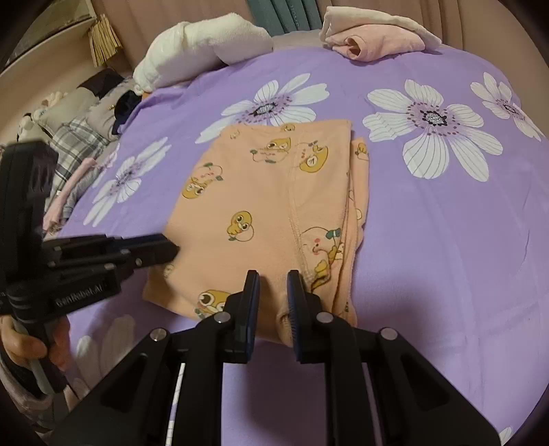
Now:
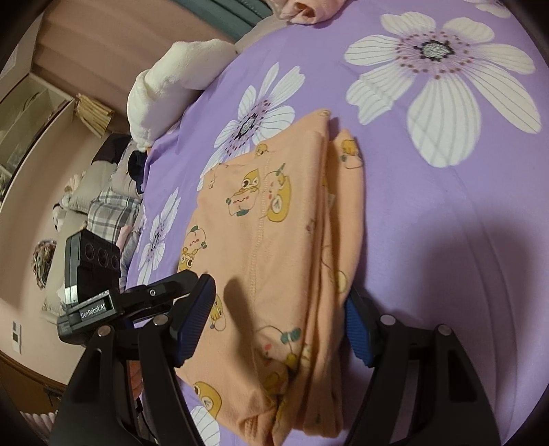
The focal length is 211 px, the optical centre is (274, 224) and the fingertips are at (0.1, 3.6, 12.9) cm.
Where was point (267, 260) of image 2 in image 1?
[305, 190]
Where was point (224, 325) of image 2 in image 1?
[251, 236]
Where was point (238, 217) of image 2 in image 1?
[266, 163]
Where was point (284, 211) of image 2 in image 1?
[318, 166]
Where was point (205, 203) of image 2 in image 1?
[225, 148]
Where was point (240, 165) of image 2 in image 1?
[266, 132]
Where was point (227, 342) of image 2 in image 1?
[254, 249]
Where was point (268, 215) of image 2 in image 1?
[301, 167]
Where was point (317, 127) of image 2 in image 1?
[348, 126]
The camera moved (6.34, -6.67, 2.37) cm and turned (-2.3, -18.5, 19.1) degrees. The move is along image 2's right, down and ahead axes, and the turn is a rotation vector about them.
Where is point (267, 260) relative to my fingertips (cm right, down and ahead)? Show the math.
In image 1: (305, 190)
Lens distortion: small
With the camera's turn undone = (305, 190) rotated by (2.3, 18.5, -19.1) degrees = (364, 156)
Disparity in y = 156 - 260 = -104 px
Pixels from centre = 156 - 224 = -68 px
Depth = (focal length · move down - pixels from centre · move ahead) / disparity = (211 · (-6.67) - (-68) · 2.37) / (-104) = (-1407.37 - (-161.16)) / (-104) = -1246.21 / (-104) = 12.0 cm
Right of the camera = (x - centre x) · depth / focal length = (267 - 274) · 12.0 / 211 = -0.4 cm
Down from the camera = (y - centre y) · depth / focal length = (260 - 224) · 12.0 / 211 = 2.0 cm
Offset = (right, down, depth) - fingertips = (-0.4, 2.0, 12.0) - (0.1, 3.6, 12.9) = (-0.5, -1.6, -0.9) cm
Between the fingers? maybe
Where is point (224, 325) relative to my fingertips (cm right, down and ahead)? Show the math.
In image 1: (251, 236)
Lens distortion: too large to triangulate
Estimated depth ≈ 12.2 cm
Right of the camera ≈ -3.2 cm
Down from the camera ≈ 6.5 cm
Offset = (right, down, depth) - fingertips = (-3.2, 6.5, 12.2) - (0.1, 3.6, 12.9) = (-3.3, 2.9, -0.7) cm
Between the fingers? no
